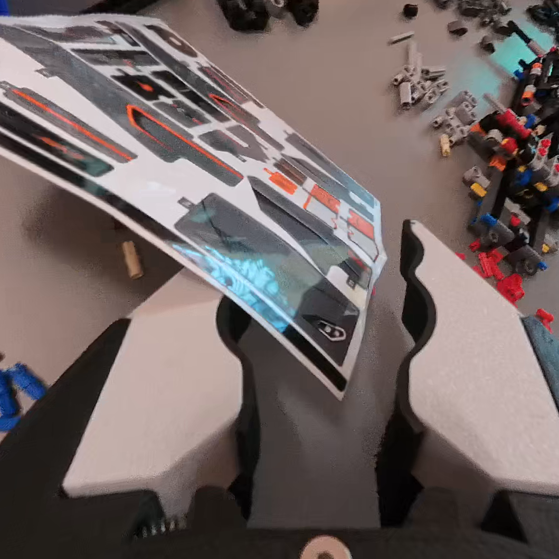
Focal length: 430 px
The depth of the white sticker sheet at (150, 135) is 129 millimeters.
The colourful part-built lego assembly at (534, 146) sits 251 millimeters from the camera.
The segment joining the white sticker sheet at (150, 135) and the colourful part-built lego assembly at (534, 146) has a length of 239 millimeters.
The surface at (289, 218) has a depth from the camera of 143 millimeters.
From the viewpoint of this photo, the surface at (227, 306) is 103 millimeters away.
